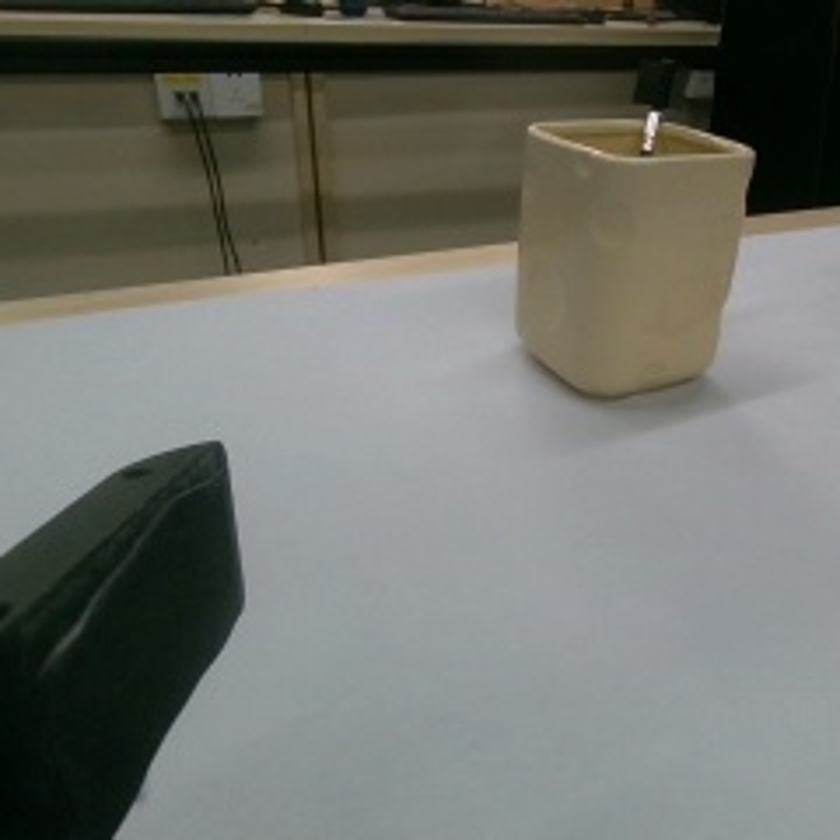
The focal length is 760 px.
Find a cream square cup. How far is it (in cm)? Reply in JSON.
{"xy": [635, 218], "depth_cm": 30.1}
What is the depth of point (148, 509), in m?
0.07
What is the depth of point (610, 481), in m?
0.30
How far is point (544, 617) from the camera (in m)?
0.23
